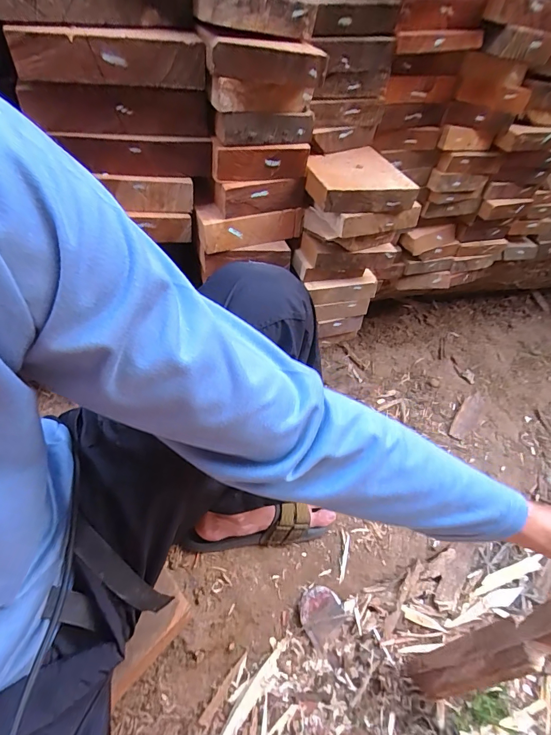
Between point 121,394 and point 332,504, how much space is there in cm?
18.5

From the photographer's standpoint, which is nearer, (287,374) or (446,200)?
(287,374)

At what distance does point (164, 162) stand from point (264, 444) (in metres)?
0.394

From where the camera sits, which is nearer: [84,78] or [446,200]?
[84,78]

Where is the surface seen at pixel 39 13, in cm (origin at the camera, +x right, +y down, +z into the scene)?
(-22.1, -33.0, 35.7)

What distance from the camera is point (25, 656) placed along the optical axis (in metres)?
0.318

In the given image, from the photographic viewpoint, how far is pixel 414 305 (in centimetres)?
108.0

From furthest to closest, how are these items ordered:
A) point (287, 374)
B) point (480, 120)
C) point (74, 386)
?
point (480, 120)
point (287, 374)
point (74, 386)

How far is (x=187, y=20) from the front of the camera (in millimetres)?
407

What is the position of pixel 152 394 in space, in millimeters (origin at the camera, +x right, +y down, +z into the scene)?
(-68, 15, 211)

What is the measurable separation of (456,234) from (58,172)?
77.9cm

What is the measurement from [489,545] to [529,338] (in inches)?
24.79

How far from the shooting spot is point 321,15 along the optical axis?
1.403 ft

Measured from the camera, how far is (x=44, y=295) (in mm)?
162

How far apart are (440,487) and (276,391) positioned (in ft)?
0.533

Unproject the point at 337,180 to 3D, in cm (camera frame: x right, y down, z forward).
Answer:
(7.9, -24.0, 49.0)

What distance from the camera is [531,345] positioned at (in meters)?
1.095

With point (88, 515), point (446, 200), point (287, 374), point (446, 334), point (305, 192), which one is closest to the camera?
point (287, 374)

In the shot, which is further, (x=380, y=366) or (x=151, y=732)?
(x=380, y=366)

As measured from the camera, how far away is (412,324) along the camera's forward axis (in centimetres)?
104.7

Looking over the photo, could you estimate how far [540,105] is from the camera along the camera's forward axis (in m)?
0.610

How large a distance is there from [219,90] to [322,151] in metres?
0.175

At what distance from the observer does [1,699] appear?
0.305 meters
